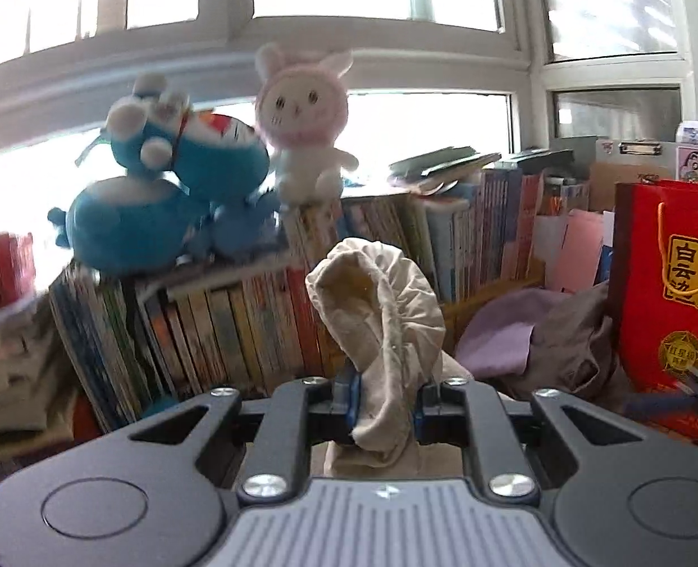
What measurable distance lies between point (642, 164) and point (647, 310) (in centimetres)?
38.7

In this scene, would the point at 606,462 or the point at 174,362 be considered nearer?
the point at 606,462

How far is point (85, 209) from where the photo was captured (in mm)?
449

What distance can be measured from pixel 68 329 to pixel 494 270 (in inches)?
29.28

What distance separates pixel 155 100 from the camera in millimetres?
512

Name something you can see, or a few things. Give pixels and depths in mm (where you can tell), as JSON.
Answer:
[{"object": "cream quilted fabric garment", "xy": [381, 325]}, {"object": "blue plush toy", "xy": [186, 191], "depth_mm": 550}]

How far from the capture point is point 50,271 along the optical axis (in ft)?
1.530

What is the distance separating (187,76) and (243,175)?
239 mm

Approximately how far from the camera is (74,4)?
504mm

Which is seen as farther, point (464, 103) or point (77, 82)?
point (464, 103)

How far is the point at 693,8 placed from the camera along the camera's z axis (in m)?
0.469

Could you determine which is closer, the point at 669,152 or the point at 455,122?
the point at 669,152

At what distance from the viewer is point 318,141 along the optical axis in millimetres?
655

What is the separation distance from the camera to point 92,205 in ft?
1.484

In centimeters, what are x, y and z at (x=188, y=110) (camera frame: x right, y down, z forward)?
(-23.1, -24.0, 53.2)

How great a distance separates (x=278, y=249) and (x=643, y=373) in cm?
54.9

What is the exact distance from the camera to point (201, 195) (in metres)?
0.557

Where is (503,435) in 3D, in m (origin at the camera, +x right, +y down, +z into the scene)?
(0.030, 0.030, 0.075)
